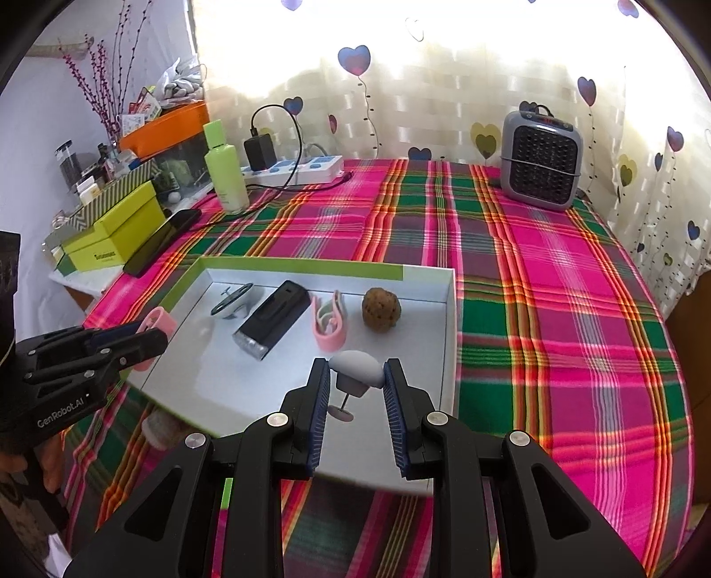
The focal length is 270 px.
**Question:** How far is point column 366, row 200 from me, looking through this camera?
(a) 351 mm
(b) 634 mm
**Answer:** a

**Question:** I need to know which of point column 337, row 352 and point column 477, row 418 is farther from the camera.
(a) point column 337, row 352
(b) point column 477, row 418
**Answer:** a

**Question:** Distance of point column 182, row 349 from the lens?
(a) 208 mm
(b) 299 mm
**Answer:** a

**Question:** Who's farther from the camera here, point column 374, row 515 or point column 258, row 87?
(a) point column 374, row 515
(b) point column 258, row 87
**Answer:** b

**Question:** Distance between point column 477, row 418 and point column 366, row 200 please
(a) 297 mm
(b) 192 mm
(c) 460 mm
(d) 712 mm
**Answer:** a

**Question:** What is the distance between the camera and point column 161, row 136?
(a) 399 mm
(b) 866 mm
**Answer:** a

